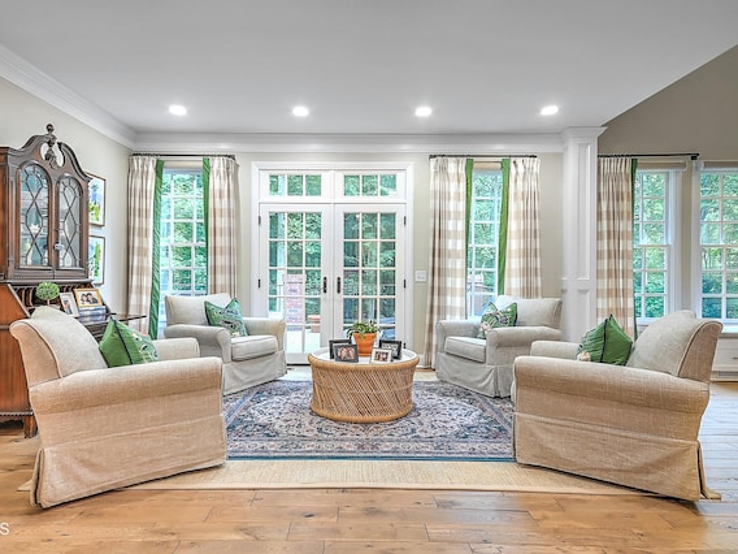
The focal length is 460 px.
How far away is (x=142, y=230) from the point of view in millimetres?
5211

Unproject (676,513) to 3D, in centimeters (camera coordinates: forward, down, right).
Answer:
(216, 109, 142)

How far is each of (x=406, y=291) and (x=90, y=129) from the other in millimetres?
3770

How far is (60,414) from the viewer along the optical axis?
7.04 ft

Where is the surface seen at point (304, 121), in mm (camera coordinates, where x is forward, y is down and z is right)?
(4902, -1666, -693)

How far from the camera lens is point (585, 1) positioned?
108 inches

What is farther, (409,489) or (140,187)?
(140,187)

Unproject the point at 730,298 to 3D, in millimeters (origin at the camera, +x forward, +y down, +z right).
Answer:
(5504, 253, 4252)

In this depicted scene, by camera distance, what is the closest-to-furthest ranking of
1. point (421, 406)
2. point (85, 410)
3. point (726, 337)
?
point (85, 410), point (421, 406), point (726, 337)

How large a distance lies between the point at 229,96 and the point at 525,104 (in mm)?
2812

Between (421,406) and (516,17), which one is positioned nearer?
(516,17)

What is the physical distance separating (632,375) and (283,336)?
343 centimetres

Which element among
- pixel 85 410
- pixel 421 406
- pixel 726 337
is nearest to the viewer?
pixel 85 410

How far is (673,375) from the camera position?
2.31 metres

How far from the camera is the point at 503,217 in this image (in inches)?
215

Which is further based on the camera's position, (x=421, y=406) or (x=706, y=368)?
(x=421, y=406)

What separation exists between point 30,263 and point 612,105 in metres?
5.22

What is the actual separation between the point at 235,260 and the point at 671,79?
4.59m

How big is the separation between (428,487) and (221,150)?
177 inches

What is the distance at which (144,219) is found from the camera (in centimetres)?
522

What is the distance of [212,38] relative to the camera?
312 cm

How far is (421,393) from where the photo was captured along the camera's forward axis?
4.17 m

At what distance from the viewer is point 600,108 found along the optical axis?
15.1 feet
